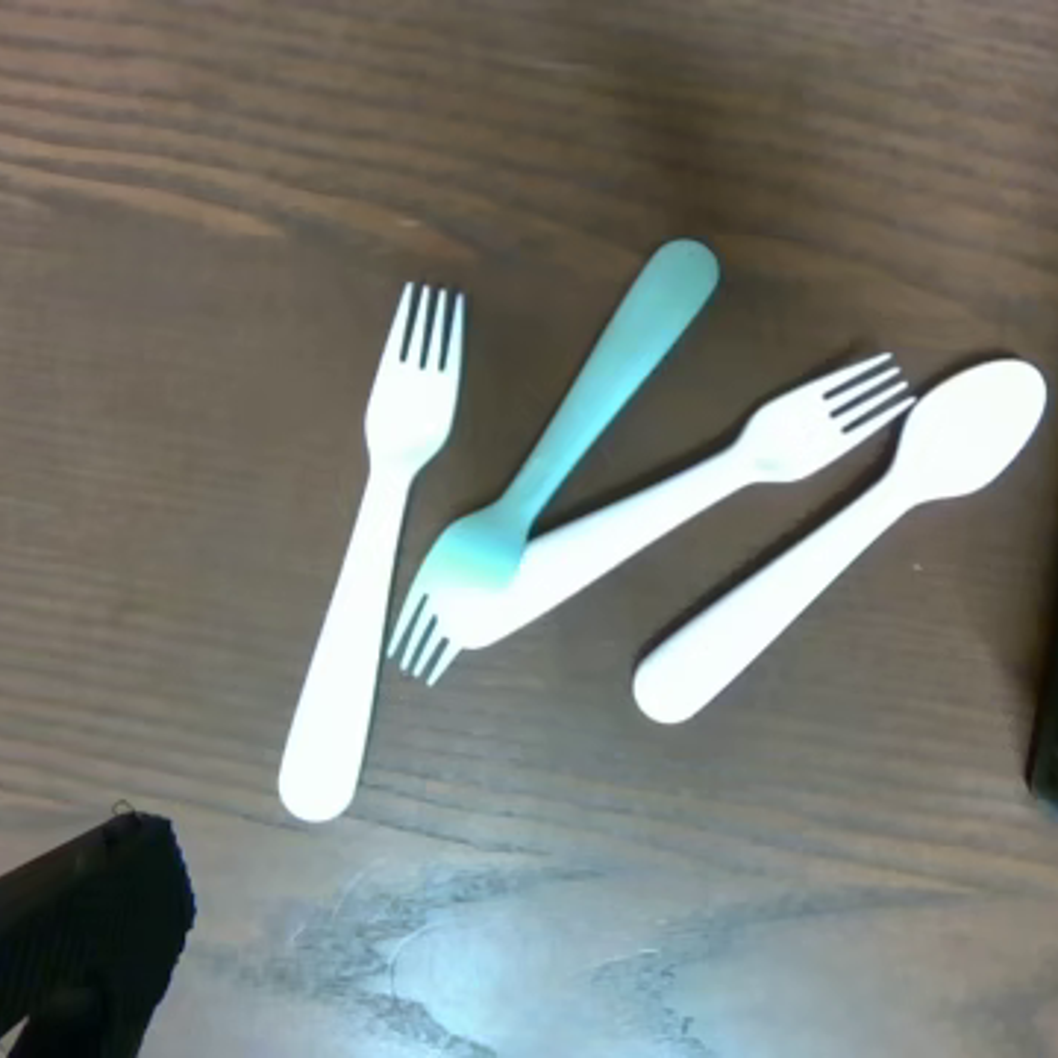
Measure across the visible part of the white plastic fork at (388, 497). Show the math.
Actual size ≈ 16.5 cm
Opposite edges: (308, 821), (440, 293)
Size in the image = √((440 − 308)² + (821 − 293)²) = 544 px
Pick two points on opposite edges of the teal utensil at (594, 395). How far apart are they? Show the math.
Actual size ≈ 16.0 cm
Opposite edges: (400, 661), (702, 248)
Size in the image = √((702 − 400)² + (661 − 248)²) = 512 px
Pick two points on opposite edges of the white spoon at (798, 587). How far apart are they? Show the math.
Actual size ≈ 16.2 cm
Opposite edges: (656, 721), (1032, 369)
Size in the image = √((1032 − 656)² + (721 − 369)²) = 515 px
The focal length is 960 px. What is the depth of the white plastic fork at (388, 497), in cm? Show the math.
Depth = focal length × actual size ÷ size in the image = 960 × 16.5 ÷ 544 = 29.1 cm
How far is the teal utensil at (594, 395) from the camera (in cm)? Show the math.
Depth = focal length × actual size ÷ size in the image = 960 × 16.0 ÷ 512 = 30.0 cm
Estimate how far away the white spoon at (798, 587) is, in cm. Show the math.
Depth = focal length × actual size ÷ size in the image = 960 × 16.2 ÷ 515 = 30.2 cm
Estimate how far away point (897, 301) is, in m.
0.311
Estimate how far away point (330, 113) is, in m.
0.305
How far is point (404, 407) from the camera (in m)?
0.294
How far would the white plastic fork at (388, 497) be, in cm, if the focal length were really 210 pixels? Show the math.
Depth = focal length × actual size ÷ size in the image = 210 × 16.5 ÷ 544 = 6.4 cm
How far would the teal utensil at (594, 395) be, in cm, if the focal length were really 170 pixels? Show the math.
Depth = focal length × actual size ÷ size in the image = 170 × 16.0 ÷ 512 = 5.3 cm
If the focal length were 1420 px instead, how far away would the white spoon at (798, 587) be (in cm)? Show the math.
Depth = focal length × actual size ÷ size in the image = 1420 × 16.2 ÷ 515 = 44.7 cm
